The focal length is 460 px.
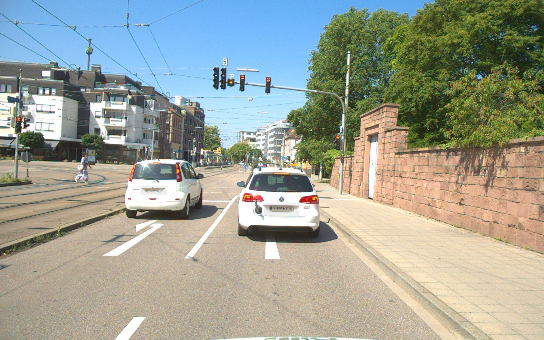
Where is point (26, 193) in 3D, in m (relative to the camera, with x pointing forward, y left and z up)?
(17.08, 9.34, -0.95)

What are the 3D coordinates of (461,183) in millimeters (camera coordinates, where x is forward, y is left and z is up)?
(11376, -4589, -377)

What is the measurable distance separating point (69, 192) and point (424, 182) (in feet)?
44.5

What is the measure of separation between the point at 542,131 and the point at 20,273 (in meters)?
9.22

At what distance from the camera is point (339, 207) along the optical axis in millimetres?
15693

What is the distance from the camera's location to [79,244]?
842 cm

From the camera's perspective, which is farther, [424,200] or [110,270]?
[424,200]

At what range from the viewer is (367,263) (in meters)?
7.43

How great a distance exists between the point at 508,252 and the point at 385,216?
17.7 ft

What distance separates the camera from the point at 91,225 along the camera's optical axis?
35.5 feet

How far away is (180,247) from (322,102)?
2744cm

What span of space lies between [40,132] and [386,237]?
238ft

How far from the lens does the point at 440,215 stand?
12.6m

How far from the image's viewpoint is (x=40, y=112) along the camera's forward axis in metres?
74.2

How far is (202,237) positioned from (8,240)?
3522mm

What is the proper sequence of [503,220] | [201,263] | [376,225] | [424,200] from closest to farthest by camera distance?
[201,263]
[503,220]
[376,225]
[424,200]

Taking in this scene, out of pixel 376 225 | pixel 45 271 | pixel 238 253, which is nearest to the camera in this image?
pixel 45 271

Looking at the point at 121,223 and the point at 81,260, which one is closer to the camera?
the point at 81,260

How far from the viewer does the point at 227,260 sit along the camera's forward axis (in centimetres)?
733

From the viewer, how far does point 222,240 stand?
9.25 meters

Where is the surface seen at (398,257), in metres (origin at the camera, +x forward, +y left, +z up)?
(7.21, -1.93, -1.36)

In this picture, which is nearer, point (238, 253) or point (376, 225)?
point (238, 253)

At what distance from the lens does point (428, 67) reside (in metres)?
26.6
